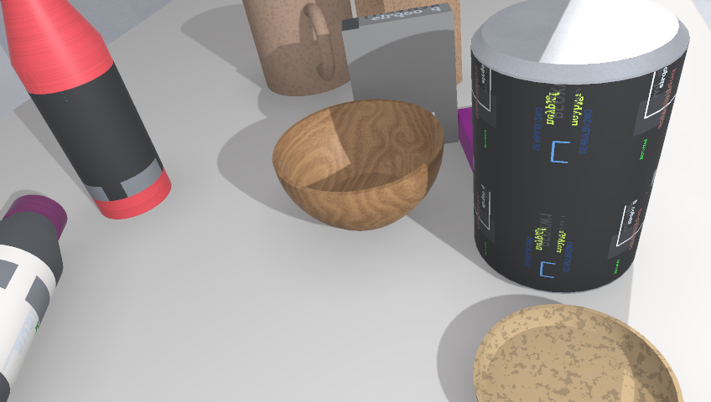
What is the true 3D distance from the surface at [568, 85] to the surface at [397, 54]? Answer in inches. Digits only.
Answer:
6
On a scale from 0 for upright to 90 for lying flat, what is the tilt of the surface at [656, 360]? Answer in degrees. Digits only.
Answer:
16
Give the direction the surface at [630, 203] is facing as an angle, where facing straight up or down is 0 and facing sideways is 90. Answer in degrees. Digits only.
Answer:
90
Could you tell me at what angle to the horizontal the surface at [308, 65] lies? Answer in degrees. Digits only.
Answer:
90
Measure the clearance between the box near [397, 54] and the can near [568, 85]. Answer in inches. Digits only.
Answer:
3
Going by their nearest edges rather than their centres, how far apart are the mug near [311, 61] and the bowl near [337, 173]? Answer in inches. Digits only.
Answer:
3
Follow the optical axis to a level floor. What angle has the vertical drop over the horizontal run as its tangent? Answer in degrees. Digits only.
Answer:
38
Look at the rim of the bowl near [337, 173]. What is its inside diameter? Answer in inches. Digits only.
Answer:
3
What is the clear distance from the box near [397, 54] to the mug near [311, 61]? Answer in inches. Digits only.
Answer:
2
